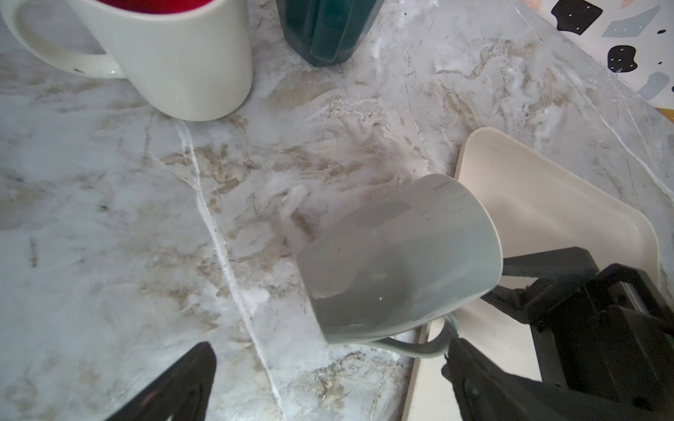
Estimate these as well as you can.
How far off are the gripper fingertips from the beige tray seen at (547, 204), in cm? 28 centimetres
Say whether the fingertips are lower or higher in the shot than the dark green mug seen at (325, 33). lower
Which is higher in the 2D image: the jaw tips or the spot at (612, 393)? the jaw tips
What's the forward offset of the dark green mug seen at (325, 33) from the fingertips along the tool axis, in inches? 4 inches
